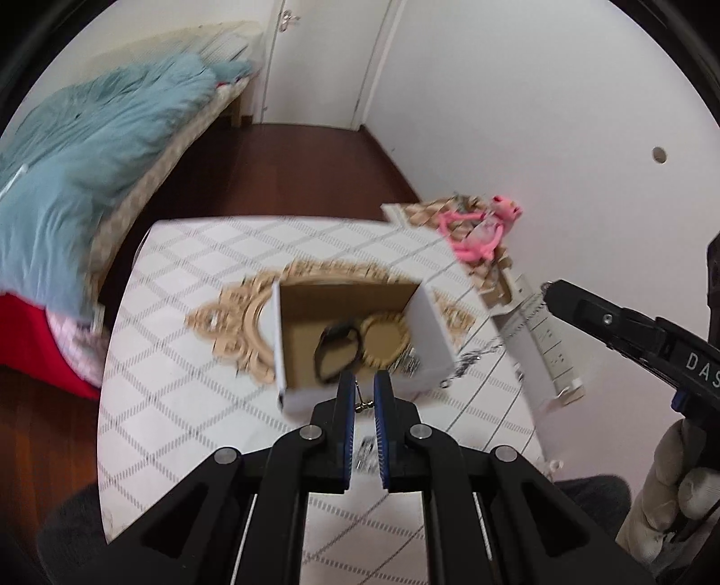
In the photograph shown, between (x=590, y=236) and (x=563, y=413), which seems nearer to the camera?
(x=590, y=236)

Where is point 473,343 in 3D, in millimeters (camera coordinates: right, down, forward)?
(169, 56, 391)

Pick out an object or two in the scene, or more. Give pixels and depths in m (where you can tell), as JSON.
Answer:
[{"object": "checked desk", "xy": [180, 383], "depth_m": 0.248}, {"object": "black looped band", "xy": [335, 353]}]

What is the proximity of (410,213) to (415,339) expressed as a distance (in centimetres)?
72.1

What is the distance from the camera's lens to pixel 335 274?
0.402 metres

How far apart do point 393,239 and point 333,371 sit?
0.921 feet

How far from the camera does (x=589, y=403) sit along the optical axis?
54.5 centimetres

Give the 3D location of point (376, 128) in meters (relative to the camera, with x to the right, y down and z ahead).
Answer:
(0.118, -1.401, 1.850)

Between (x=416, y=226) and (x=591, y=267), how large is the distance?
0.602 metres

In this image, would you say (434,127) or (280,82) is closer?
(434,127)

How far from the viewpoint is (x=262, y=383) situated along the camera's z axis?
27.9cm

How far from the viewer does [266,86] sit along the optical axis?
5.174ft

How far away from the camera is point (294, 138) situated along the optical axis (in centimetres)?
174.6

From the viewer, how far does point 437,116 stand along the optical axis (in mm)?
1130

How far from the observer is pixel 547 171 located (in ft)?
2.100

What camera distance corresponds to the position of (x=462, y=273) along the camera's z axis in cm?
48.5

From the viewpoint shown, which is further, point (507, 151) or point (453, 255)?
point (507, 151)

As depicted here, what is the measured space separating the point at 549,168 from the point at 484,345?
26.38 inches
